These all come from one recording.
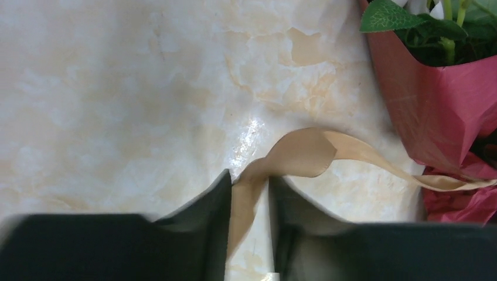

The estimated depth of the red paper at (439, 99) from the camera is 14.9 centimeters.
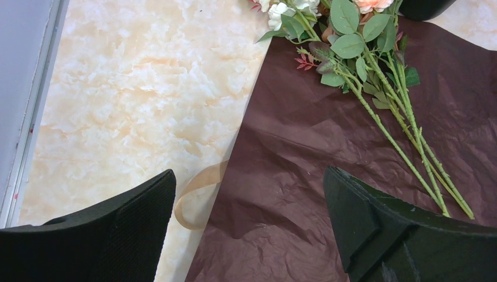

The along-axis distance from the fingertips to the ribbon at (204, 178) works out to 10.2 centimeters.
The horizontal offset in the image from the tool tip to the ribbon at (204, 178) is 6.6 centimeters left.
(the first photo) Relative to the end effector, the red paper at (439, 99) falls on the right.
